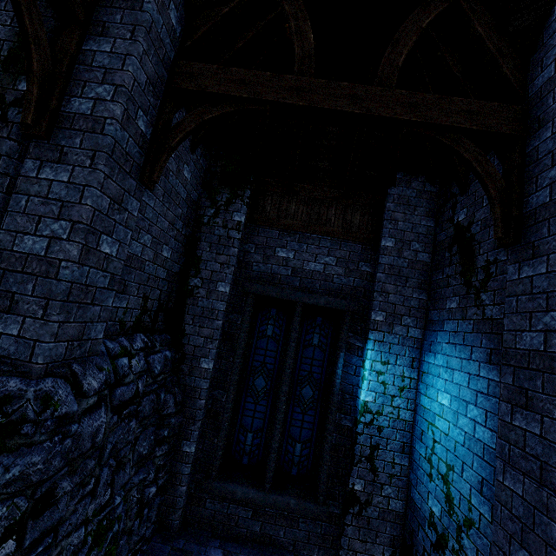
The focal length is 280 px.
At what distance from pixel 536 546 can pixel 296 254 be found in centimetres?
481

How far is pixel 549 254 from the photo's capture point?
2.68 m

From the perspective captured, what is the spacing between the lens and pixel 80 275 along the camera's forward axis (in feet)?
8.86

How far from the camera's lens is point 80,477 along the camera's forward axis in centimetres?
278

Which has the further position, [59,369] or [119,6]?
[119,6]

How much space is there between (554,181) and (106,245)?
465 centimetres

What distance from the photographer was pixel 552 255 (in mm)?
2654

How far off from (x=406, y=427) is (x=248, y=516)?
3318 mm

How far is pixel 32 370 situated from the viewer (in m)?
2.42

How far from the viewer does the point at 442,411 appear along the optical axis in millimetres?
4398

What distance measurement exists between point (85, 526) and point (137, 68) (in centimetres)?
498

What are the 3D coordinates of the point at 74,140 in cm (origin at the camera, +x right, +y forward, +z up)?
(-203, 277, 137)

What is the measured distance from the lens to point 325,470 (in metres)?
5.08

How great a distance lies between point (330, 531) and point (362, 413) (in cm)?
218

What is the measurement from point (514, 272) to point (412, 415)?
10.6 feet

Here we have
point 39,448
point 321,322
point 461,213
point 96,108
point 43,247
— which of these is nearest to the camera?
point 39,448

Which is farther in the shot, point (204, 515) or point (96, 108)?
point (204, 515)

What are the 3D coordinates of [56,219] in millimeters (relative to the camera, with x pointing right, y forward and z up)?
(-2107, 2639, 557)

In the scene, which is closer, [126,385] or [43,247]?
[43,247]

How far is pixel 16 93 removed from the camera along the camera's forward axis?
2883 mm

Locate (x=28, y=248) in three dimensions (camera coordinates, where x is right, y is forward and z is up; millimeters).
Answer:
(-2337, 2602, 280)

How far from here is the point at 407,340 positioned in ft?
17.2

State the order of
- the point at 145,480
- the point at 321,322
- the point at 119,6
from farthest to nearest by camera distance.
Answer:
the point at 321,322
the point at 145,480
the point at 119,6
